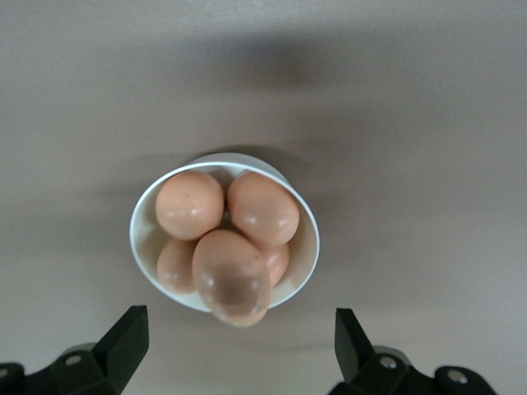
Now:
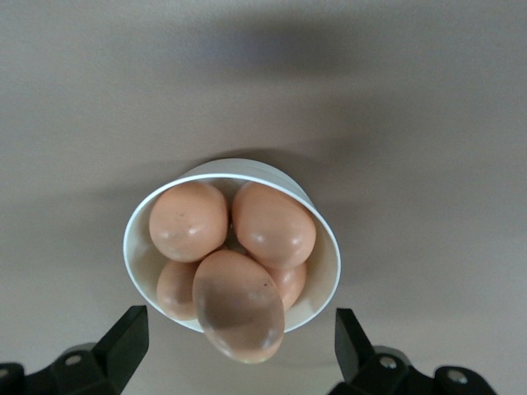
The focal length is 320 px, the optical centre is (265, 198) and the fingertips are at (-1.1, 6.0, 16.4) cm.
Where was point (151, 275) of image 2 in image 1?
[153, 254]
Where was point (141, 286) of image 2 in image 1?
[143, 264]
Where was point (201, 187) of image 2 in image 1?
[201, 175]
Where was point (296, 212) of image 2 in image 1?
[283, 198]
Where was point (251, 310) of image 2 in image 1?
[243, 280]
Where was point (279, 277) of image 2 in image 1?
[266, 256]
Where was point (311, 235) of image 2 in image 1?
[295, 218]
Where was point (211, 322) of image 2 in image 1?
[208, 290]
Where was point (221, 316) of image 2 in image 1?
[218, 285]
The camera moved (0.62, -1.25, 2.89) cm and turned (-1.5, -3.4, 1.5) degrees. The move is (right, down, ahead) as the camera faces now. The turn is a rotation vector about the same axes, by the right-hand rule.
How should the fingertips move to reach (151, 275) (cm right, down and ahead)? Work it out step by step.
In image 1: (153, 254)
Lens distortion: small
Corrected for the turn = (153, 254) rotated by (1.5, 3.4, -1.5) degrees = (176, 247)
Shift in y = 247 − 275 = -28 px
Pixels from centre = 247 − 198 = 49 px
Depth = (focal length × move down − pixels from centre × move ahead) ÷ shift = (320 × (-1.25) − 49 × 2.89) ÷ (-28) = (-400 − 141.61) ÷ (-28) = -541.61 ÷ (-28) = 19.3 cm
Right of the camera = (x − centre x) × depth ÷ focal length = (151 − 265) × 19.3 ÷ 320 = -6.9 cm
Down from the camera = (y − centre y) × depth ÷ focal length = (275 − 198) × 19.3 ÷ 320 = 4.6 cm
Offset = (right, down, depth) − fingertips = (-6.9, 4.6, 19.3) − (-1.1, 6.0, 16.4) = (-5.8, -1.4, 2.9) cm
Between the fingers? no
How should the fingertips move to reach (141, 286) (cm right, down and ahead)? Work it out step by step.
In image 1: (143, 264)
Lens distortion: small
Corrected for the turn = (143, 264) rotated by (1.5, 3.4, -1.5) degrees = (166, 257)
Shift in y = 257 − 286 = -29 px
Pixels from centre = 257 − 198 = 59 px
Depth = (focal length × move down − pixels from centre × move ahead) ÷ shift = (320 × (-1.25) − 59 × 2.89) ÷ (-29) = (-400 − 170.51) ÷ (-29) = -570.51 ÷ (-29) = 19.7 cm
Right of the camera = (x − centre x) × depth ÷ focal length = (141 − 265) × 19.7 ÷ 320 = -7.6 cm
Down from the camera = (y − centre y) × depth ÷ focal length = (286 − 198) × 19.7 ÷ 320 = 5.4 cm
Offset = (right, down, depth) − fingertips = (-7.6, 5.4, 19.7) − (-1.1, 6.0, 16.4) = (-6.5, -0.6, 3.3) cm
Between the fingers? no
